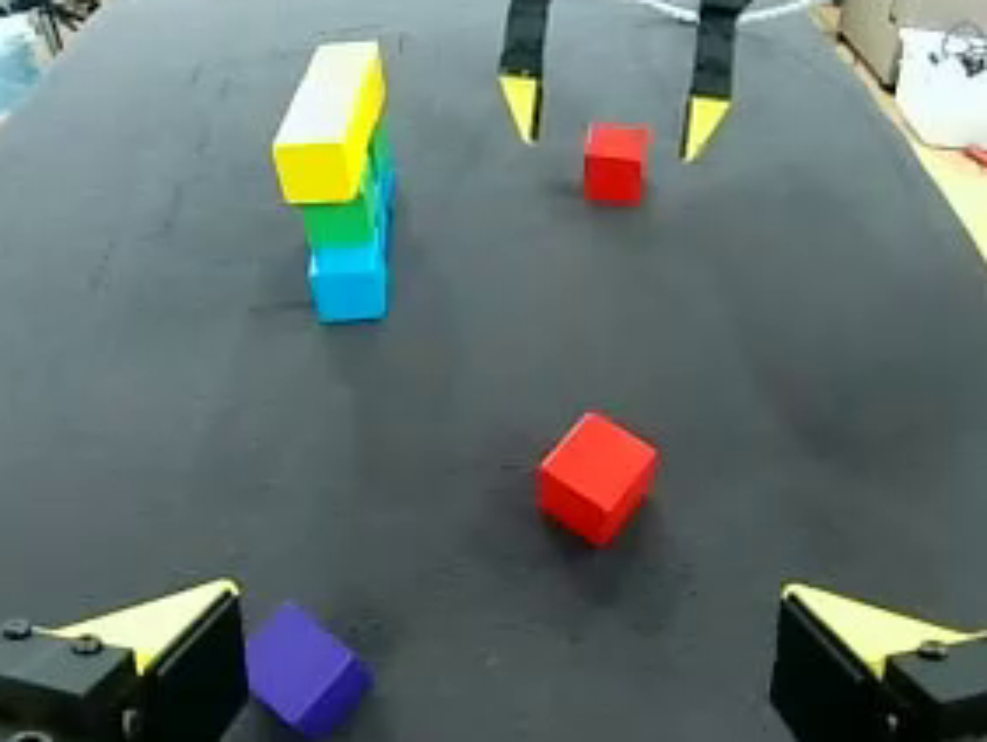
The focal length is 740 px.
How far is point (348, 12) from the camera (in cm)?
57.5
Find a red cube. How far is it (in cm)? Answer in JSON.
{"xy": [600, 470], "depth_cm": 25.0}
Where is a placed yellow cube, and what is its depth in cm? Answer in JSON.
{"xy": [320, 145], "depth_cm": 28.3}
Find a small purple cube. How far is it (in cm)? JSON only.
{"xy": [306, 677], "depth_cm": 20.2}
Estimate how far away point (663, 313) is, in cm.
33.6
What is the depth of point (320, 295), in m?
0.33
